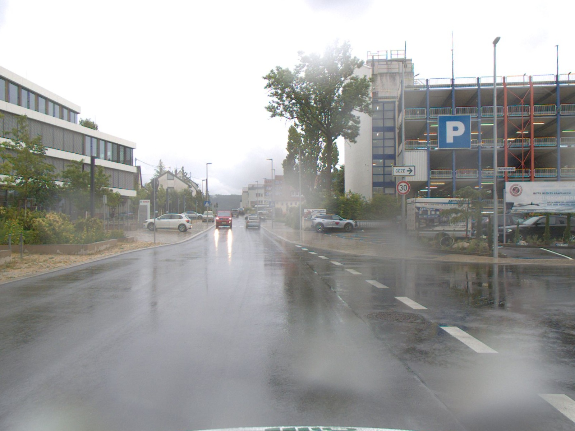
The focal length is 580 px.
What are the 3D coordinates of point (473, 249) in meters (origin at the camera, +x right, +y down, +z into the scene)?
(7.35, 1.27, 23.03)

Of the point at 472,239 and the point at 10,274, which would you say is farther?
the point at 472,239

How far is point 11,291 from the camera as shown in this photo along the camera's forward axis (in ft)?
37.5

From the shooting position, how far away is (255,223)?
6774 cm

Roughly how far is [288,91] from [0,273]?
46.7 meters

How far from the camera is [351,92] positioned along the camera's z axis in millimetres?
55841

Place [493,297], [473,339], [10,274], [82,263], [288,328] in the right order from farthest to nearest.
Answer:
[493,297] → [82,263] → [10,274] → [288,328] → [473,339]

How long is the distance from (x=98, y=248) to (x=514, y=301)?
742 inches

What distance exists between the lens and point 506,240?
1083 inches

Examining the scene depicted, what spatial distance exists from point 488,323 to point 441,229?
1856 centimetres

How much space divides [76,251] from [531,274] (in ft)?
66.3

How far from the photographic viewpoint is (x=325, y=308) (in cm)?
947

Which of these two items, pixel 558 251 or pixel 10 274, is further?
pixel 558 251

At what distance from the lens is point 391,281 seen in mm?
25264

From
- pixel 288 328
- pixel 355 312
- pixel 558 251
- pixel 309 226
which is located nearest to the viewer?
pixel 288 328

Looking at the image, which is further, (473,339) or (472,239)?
(472,239)

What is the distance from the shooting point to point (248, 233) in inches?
2668

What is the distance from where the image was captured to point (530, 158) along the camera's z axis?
5996cm

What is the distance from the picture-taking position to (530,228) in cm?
2845

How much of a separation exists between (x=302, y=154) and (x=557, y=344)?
215 feet

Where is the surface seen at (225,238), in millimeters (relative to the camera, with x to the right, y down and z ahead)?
(-7261, 2598, 68130)

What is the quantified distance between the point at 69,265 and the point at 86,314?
9.16m

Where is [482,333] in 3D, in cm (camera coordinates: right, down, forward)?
(252, 146, 755)
